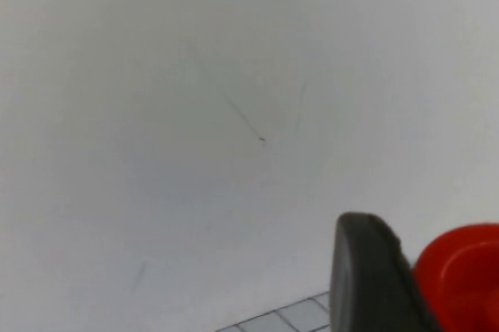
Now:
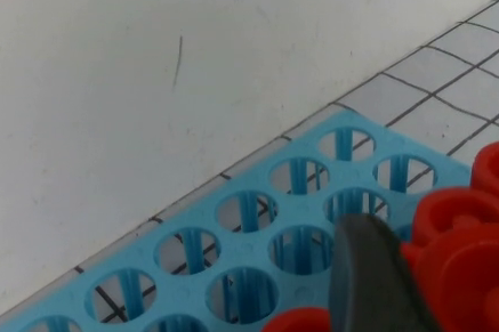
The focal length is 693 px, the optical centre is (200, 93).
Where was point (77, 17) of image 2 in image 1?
[105, 237]
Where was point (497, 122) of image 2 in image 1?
out of view
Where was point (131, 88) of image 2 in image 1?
[124, 284]
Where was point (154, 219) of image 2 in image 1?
out of view
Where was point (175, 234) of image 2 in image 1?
out of view
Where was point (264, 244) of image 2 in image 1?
out of view
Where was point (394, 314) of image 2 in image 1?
on the gripper
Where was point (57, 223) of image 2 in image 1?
out of view
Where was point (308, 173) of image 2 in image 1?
out of view
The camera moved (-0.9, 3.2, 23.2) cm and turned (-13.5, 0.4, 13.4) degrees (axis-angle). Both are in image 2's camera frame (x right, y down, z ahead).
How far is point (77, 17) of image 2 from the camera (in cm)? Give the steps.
In image 1: (105, 237)
Lens distortion: small
With the camera's turn undone = (105, 237) rotated by (13.5, -0.4, -13.4) degrees = (119, 91)
Shift in y = 91 - 17 = 74 px
Pixels from centre = 91 - 93 = -2 px
Depth = (focal length · move down - pixels from centre · move ahead) / shift = (693 · 3.2 - (-2) · 23.2) / 74 = (2217.6 - (-46.4)) / 74 = 2264 / 74 = 30.6 cm
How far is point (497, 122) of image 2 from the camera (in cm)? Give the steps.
In image 1: out of view, so can't triangulate
Depth by eye ≈ 40.9 cm
